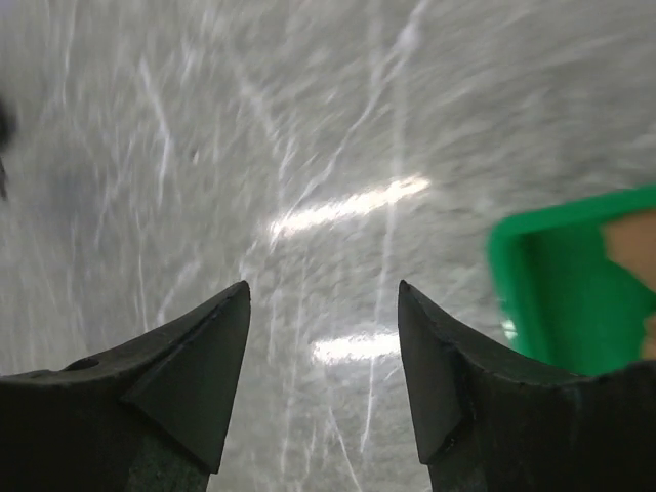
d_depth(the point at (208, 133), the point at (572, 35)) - 14 cm
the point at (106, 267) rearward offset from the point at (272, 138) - 12 cm
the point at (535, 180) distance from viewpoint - 28 cm
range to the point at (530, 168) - 28 cm
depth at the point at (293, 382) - 39 cm
